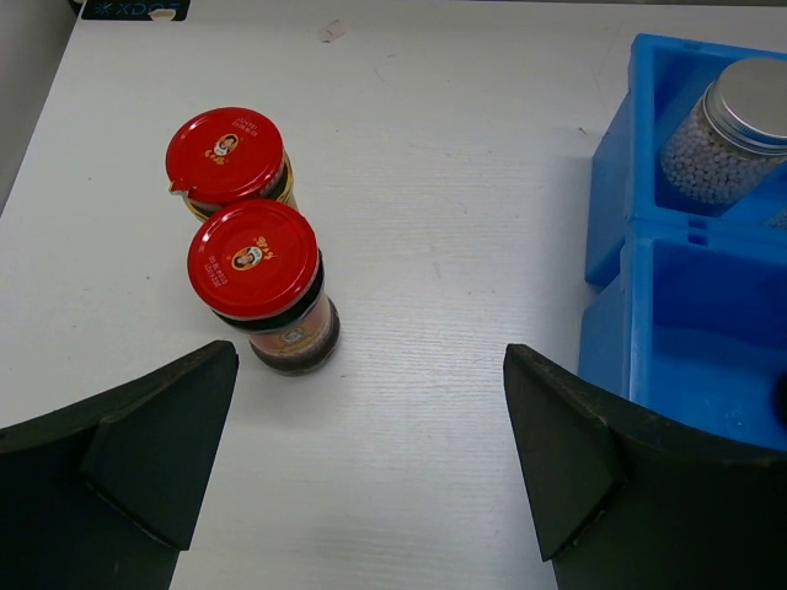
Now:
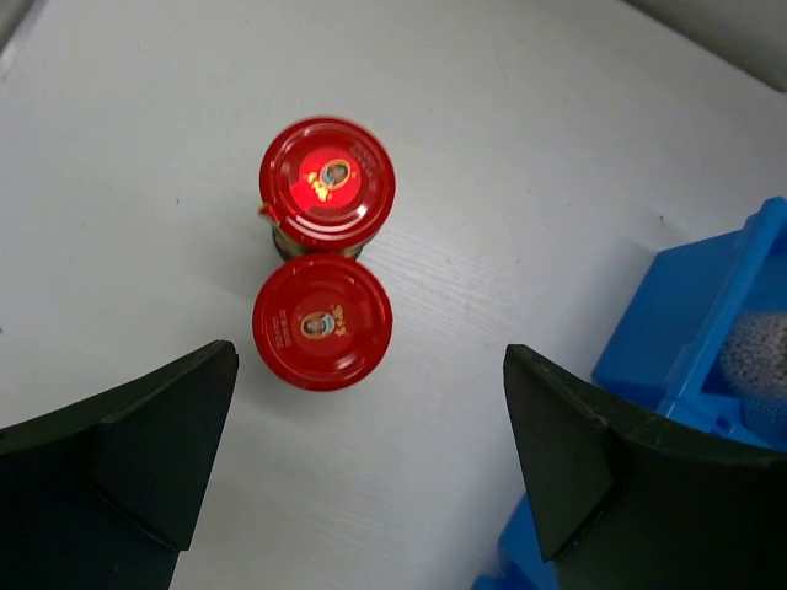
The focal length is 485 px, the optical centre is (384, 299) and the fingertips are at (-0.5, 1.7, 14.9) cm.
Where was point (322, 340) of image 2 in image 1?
[254, 268]
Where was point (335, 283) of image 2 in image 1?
[251, 221]
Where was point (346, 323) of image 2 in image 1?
[271, 248]
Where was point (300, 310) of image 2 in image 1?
[227, 251]
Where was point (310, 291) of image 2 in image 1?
[232, 234]
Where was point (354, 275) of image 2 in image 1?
[267, 209]
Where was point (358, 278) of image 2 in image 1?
[271, 210]
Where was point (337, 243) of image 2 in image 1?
[244, 192]
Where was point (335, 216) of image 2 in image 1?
[235, 173]
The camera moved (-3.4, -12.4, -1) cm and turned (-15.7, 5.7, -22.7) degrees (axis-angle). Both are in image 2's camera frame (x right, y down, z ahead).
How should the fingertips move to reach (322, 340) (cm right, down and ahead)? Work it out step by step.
In image 1: (254, 268)
Lens distortion: small
Without the rotation = (254, 268) rotated by (15.7, -5.7, 22.7) degrees = (243, 64)
Shift in y = 64 - 340 = -276 px
Pixels from centre = 64 - 299 = -235 px
Depth = (focal length · move down - pixels from centre · move ahead) / shift = (485 · (-12.4) - (-235) · (-1)) / (-276) = (-6014 - 235) / (-276) = -6249 / (-276) = 22.6 cm
Right of the camera = (x - centre x) · depth / focal length = (322 - 384) · 22.6 / 485 = -2.9 cm
Down from the camera = (y - centre y) · depth / focal length = (340 - 299) · 22.6 / 485 = 1.9 cm
From the fingertips = (right, down, depth) - fingertips = (-2.9, 1.9, 22.6) - (-0.5, 1.7, 14.9) = (-2.4, 0.2, 7.7) cm
Is that point where the fingertips would close? no
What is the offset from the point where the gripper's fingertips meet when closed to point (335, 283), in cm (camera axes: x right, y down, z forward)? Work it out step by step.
In image 1: (251, 221)
Lens distortion: small
Without the rotation = (251, 221) rotated by (15.7, -5.7, 22.7) degrees = (257, 9)
Shift in y = 9 - 283 = -274 px
Pixels from centre = 9 - 299 = -290 px
Depth = (focal length · move down - pixels from centre · move ahead) / shift = (485 · (-12.4) - (-290) · (-1)) / (-274) = (-6014 - 290) / (-274) = -6304 / (-274) = 23.0 cm
Right of the camera = (x - centre x) · depth / focal length = (335 - 384) · 23.0 / 485 = -2.3 cm
Down from the camera = (y - centre y) · depth / focal length = (283 - 299) · 23.0 / 485 = -0.8 cm
From the fingertips = (right, down, depth) - fingertips = (-2.3, -0.8, 23.0) - (-0.5, 1.7, 14.9) = (-1.8, -2.5, 8.1) cm
Is that point where the fingertips would close? no
